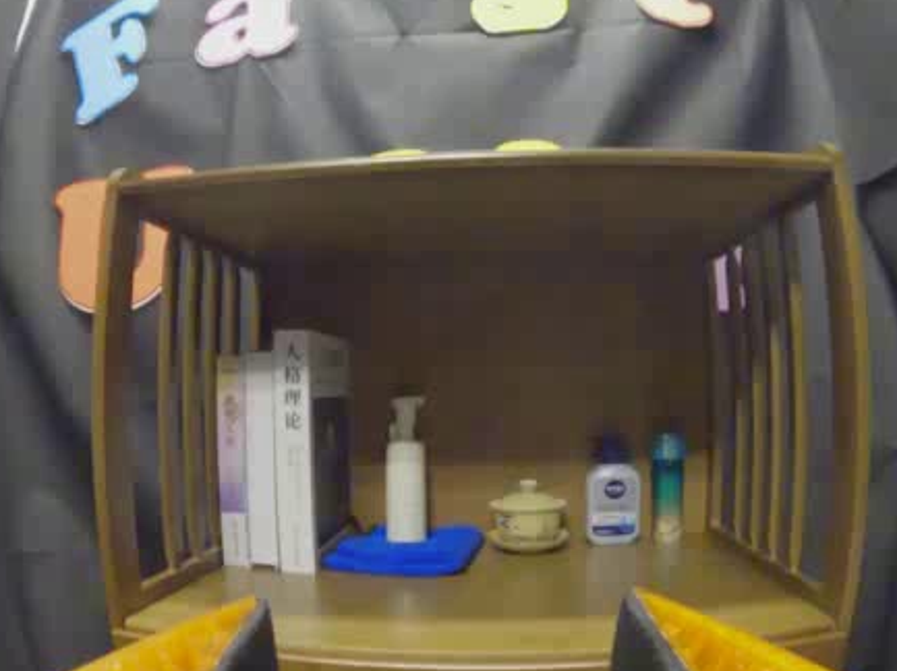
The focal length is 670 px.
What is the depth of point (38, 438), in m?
1.119
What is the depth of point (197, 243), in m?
0.633
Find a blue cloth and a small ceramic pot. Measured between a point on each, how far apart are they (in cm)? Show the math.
Blue cloth: at (367, 553), depth: about 63.6 cm
Small ceramic pot: at (525, 512), depth: about 68.7 cm
Gap in the image plane: about 16.6 cm
Depth gap = 68.7 - 63.6 = 5.1 cm
Straight-line distance = sqrt(gap in the image plane^2 + depth gap^2) = sqrt(16.6^2 + 5.1^2) = 17.4 cm
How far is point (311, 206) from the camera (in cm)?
54.6
